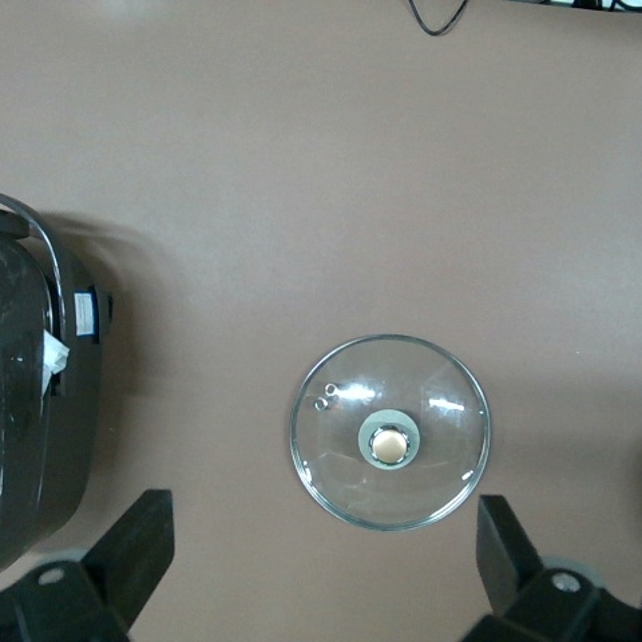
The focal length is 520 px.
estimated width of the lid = 0.240 meters
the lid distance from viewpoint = 0.621 meters
